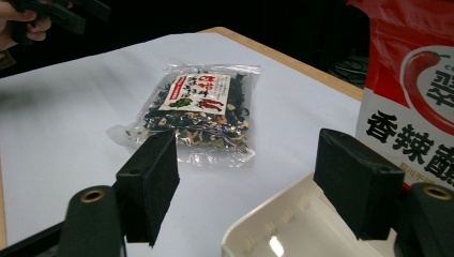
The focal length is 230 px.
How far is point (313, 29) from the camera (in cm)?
148.5
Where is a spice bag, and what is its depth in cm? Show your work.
Pixel: (197, 104)
Edges: (141, 110), (250, 118)
Size in pixels = √((250 − 141)² + (118 − 110)²) = 109 px
True size ≈ 17.0 cm
Depth = focal length × true size ÷ size in pixels = 230 × 17.0 ÷ 109 = 35.9 cm
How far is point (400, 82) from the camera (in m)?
0.184
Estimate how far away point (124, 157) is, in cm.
31.4
